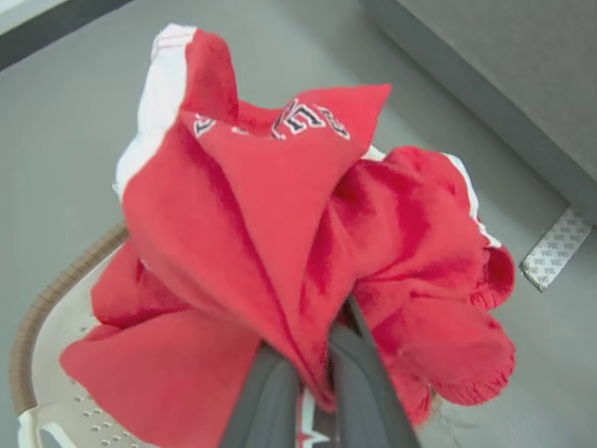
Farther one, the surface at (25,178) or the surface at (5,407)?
The surface at (25,178)
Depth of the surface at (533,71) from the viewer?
~346 mm
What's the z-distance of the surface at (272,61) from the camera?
~536 mm
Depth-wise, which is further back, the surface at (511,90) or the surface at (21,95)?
The surface at (21,95)
